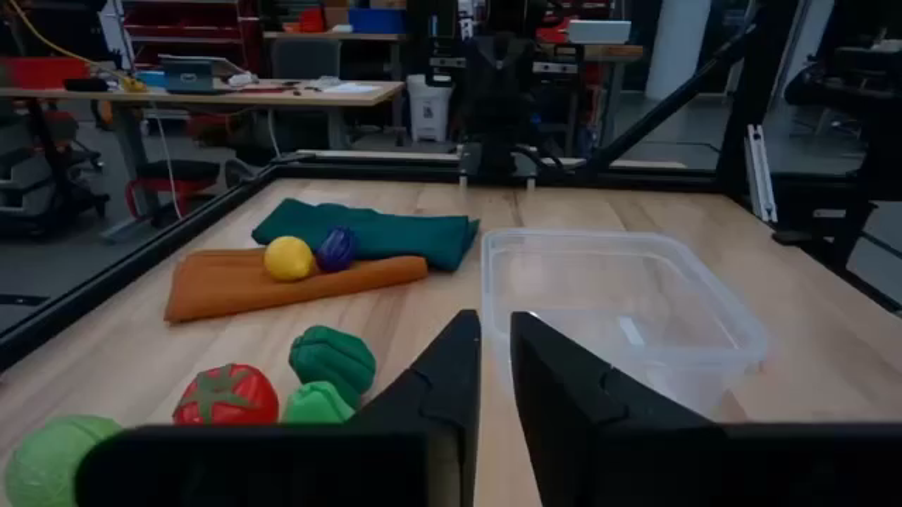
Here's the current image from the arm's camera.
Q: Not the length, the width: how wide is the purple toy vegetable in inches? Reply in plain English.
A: I'd estimate 1.4 inches.
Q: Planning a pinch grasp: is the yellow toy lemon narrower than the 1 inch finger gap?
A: No
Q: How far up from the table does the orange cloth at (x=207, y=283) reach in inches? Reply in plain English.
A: It stands 0.7 inches high.
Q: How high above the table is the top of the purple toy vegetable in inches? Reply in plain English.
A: It reaches 1.4 inches.
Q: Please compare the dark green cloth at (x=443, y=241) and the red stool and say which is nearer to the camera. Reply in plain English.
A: The dark green cloth, it seems.
